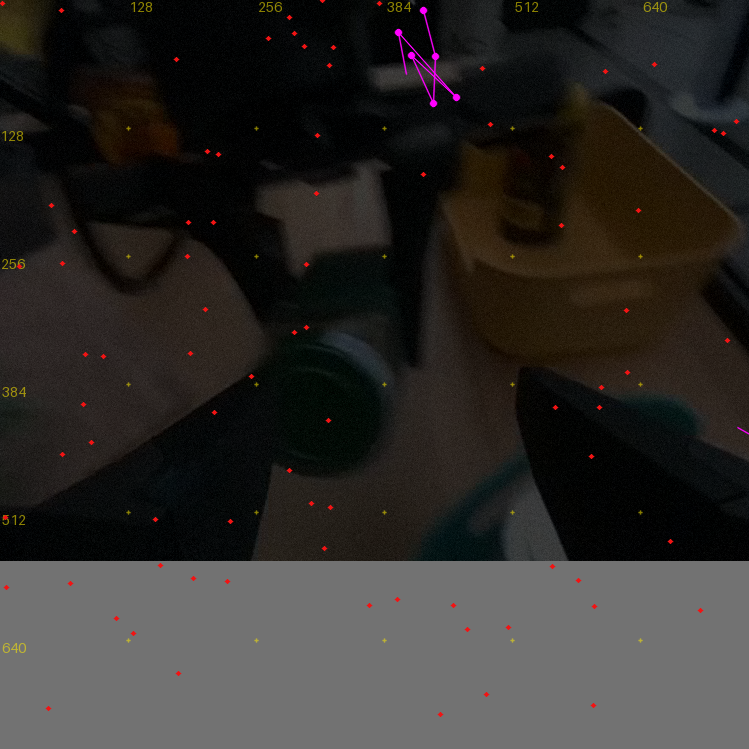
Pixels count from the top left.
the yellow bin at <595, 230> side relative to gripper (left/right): right
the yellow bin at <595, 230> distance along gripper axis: 32.5 cm
